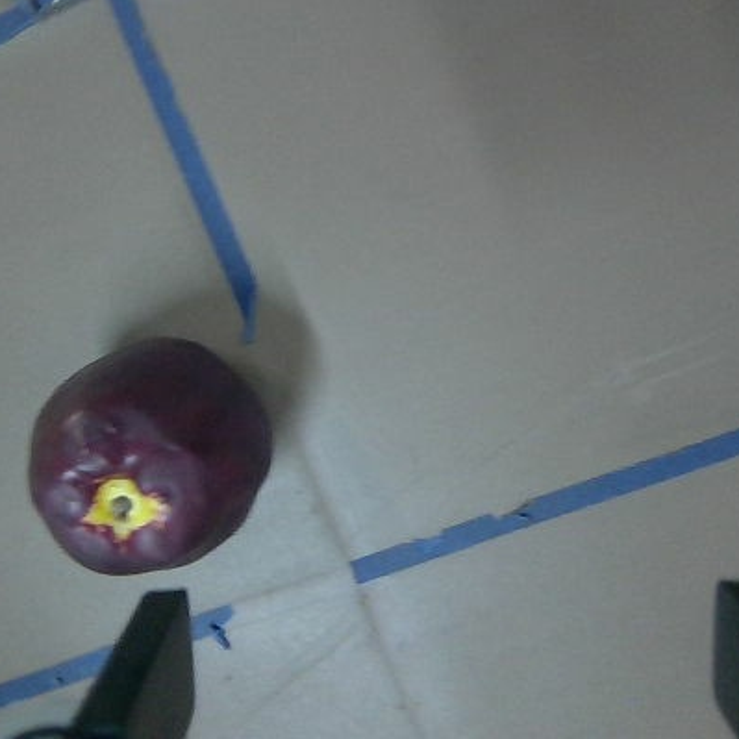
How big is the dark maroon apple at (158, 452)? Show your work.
Real size ≈ 7.5 cm
Edge pixels: (46, 520), (254, 395)
Apparent size = sqrt((254 - 46)^2 + (520 - 395)^2) = 243 px
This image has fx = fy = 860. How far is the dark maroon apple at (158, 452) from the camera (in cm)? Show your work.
Distance = focal length * real size / apparent size = 860 * 7.5 / 243 = 26.5 cm
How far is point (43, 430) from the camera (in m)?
0.27
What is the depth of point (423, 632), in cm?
33.4
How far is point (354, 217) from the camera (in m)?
0.31
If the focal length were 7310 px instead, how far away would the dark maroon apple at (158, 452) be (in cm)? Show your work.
Distance = focal length * real size / apparent size = 7310 * 7.5 / 243 = 225.6 cm
